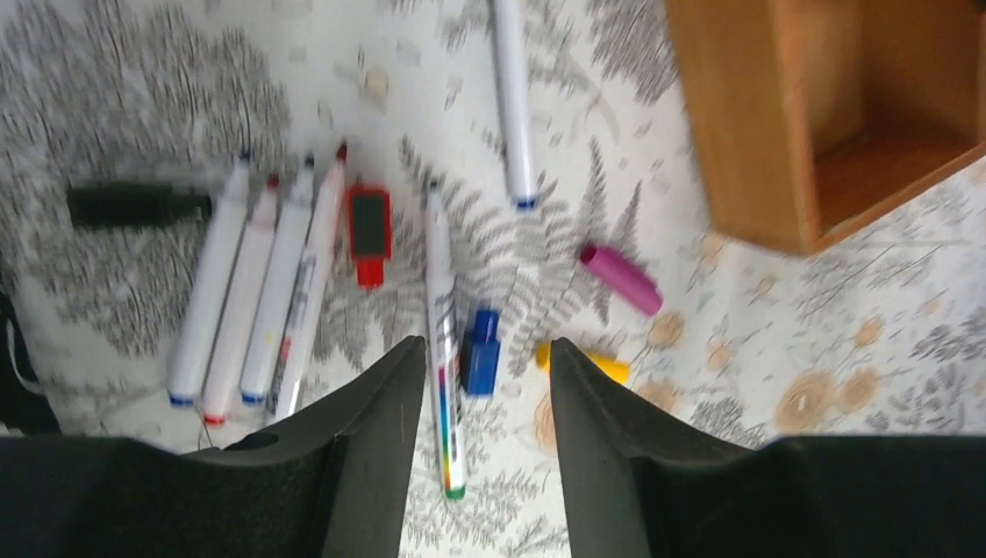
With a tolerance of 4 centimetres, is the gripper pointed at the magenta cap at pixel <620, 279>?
No.
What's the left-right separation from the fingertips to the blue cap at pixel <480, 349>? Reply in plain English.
Lining my fingers up with the blue cap at pixel <480, 349> takes a sideways move of 0.3 centimetres to the left.
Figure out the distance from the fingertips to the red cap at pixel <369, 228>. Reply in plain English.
The red cap at pixel <369, 228> is located 5.5 centimetres from the end effector's fingertips.
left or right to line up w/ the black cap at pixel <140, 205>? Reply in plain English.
Relative to the end effector, the black cap at pixel <140, 205> falls on the left.
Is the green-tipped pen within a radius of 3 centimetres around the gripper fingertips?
No.
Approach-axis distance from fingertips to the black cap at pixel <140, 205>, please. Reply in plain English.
The along-axis distance from the fingertips to the black cap at pixel <140, 205> works out to 2.6 centimetres.
